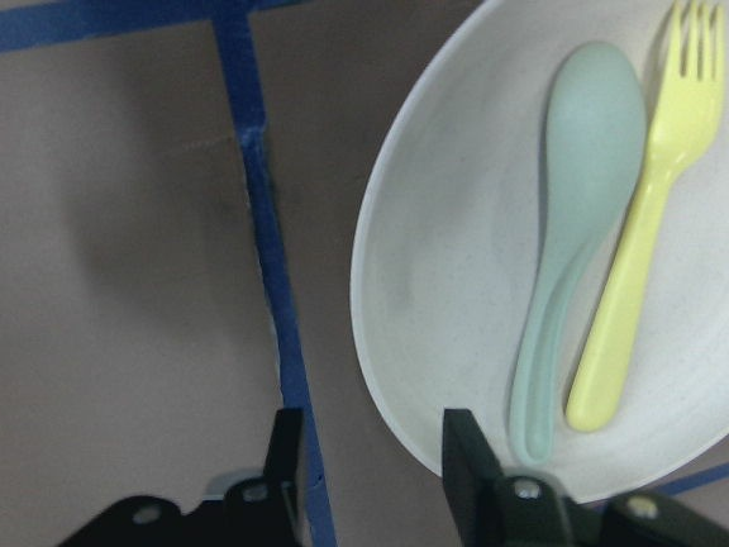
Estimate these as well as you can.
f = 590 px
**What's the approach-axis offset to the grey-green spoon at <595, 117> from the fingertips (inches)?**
2.1 in ahead.

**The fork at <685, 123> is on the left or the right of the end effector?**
Should be right.

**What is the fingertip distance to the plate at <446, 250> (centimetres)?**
Close to 8.3 cm.

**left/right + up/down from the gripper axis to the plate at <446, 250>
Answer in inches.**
It's 1.1 in right and 1.8 in up in the gripper's frame.

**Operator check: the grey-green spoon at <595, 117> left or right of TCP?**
Right, judging by the image.

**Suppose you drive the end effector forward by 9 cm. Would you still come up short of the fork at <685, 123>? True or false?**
False.

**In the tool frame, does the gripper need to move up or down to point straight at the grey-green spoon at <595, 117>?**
Go up.

